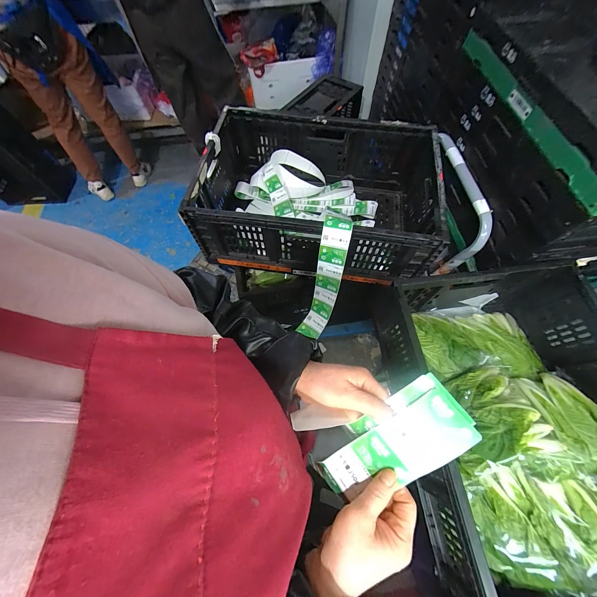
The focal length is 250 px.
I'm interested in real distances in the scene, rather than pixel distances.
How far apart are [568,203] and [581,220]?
0.037 m

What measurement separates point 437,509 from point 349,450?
1.194ft

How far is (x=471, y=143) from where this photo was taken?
2.237ft

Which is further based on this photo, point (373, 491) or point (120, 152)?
point (120, 152)

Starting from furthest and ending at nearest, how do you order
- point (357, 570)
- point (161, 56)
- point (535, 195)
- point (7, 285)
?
point (161, 56), point (535, 195), point (357, 570), point (7, 285)

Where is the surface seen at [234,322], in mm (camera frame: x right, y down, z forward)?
(-80, 30, 319)

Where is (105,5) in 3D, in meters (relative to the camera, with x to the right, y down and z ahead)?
(-0.882, -1.339, 1.158)

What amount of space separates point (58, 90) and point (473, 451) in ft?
6.415

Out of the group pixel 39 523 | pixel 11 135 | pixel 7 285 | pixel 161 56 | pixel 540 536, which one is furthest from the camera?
pixel 11 135

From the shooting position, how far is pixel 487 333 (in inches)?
24.73

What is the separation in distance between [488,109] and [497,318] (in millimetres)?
512

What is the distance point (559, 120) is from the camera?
0.451 metres

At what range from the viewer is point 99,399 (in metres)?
0.149

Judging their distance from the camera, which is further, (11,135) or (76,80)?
(11,135)

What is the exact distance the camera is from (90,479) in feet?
0.435

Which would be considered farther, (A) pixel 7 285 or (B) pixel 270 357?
(B) pixel 270 357

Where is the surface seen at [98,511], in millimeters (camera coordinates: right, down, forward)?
(-104, 111, 132)

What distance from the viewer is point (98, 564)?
13.0 cm

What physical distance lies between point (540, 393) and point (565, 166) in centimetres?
43.8

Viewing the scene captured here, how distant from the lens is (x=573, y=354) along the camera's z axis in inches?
21.47

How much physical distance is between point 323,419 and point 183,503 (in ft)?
0.501

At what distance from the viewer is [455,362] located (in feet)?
1.903

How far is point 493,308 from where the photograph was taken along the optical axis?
70.1 cm
